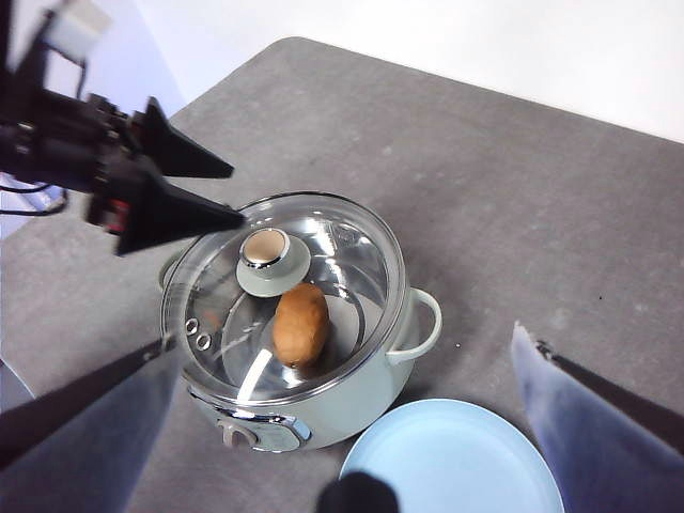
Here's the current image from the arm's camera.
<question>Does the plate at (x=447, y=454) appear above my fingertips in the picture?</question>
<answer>No.</answer>
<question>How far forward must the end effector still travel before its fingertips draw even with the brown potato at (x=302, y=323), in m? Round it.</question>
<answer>The brown potato at (x=302, y=323) is 0.30 m ahead.</answer>
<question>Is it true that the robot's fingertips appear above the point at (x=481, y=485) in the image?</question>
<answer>Yes.</answer>
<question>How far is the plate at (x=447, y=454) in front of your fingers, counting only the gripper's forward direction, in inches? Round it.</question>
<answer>10 in or so.</answer>
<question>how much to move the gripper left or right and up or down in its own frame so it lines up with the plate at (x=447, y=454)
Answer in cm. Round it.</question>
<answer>Shift 9 cm right and 28 cm down.</answer>
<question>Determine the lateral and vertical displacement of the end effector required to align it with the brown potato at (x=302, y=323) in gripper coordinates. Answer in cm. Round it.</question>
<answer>You'd move 5 cm left and 16 cm down.</answer>
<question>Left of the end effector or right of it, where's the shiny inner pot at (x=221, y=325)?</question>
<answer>Left, that's it.</answer>
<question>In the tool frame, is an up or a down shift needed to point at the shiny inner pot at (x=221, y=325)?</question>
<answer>It's down.</answer>
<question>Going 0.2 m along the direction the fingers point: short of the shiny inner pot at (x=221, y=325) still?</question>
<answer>Yes</answer>
